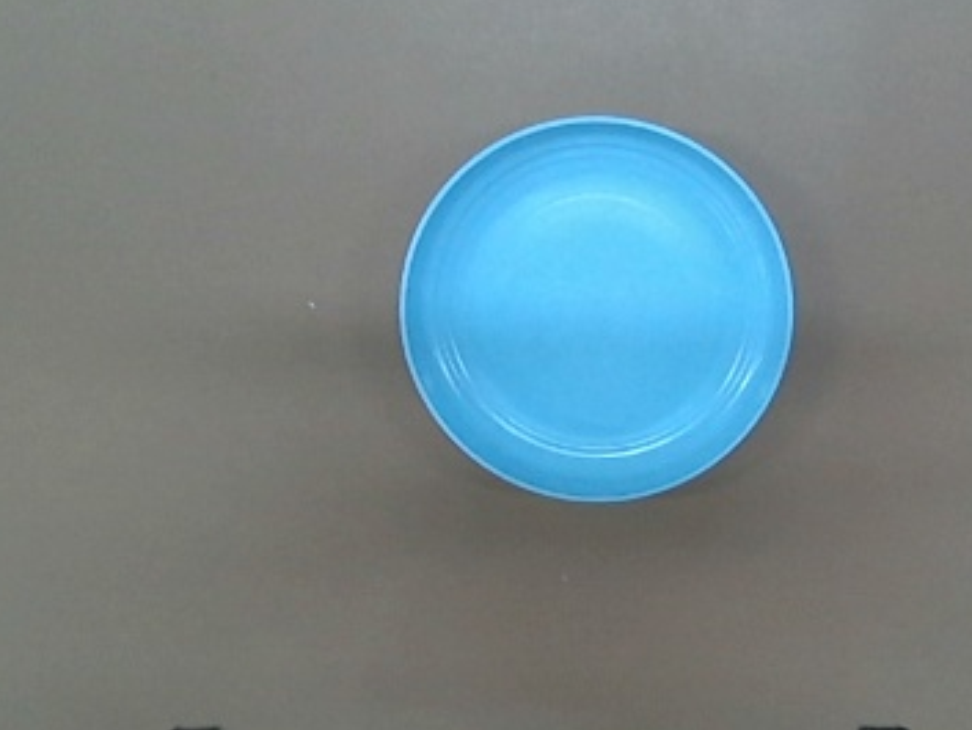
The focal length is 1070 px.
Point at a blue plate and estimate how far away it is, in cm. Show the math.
Location: (598, 307)
Endpoints: (412, 371), (783, 248)
Apparent size = sqrt((783 - 412)**2 + (371 - 248)**2) = 391 px
Actual size ~ 19.8 cm
Distance from the camera = focal length * actual size / apparent size = 1070 * 19.8 / 391 = 54.2 cm
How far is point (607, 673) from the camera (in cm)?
60.5
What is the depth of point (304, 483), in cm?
58.2
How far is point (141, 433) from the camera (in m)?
0.577
